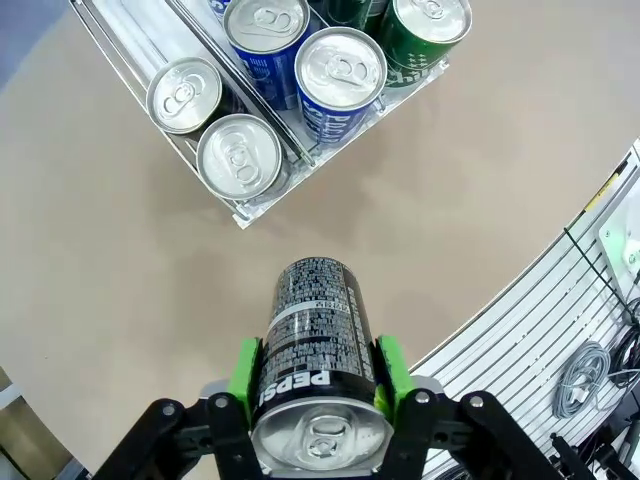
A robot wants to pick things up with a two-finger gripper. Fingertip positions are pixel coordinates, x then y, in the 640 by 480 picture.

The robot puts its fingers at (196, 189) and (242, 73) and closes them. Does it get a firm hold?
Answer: No

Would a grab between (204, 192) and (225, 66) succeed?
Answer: No

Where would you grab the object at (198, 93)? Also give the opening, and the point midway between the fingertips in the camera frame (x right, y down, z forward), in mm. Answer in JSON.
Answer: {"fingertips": [[187, 163], [255, 100]], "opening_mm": 64, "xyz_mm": [-69, -76, 230]}

